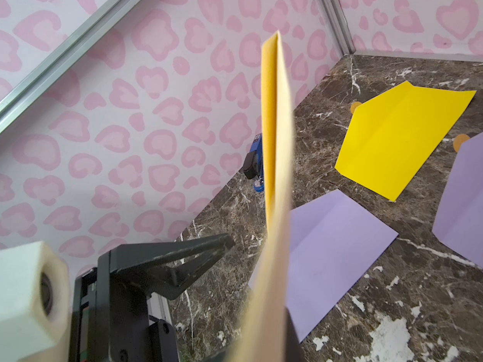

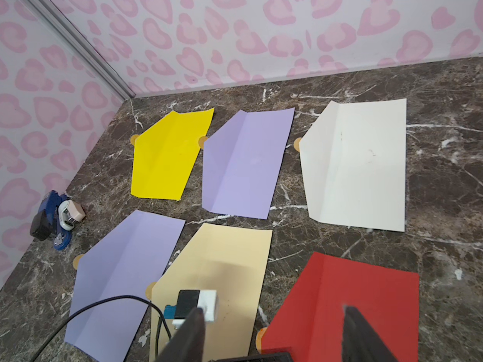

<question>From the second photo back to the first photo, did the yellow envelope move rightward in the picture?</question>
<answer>Yes</answer>
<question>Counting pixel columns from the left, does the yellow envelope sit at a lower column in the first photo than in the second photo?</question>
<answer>No</answer>
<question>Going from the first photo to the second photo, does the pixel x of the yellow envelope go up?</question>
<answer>No</answer>
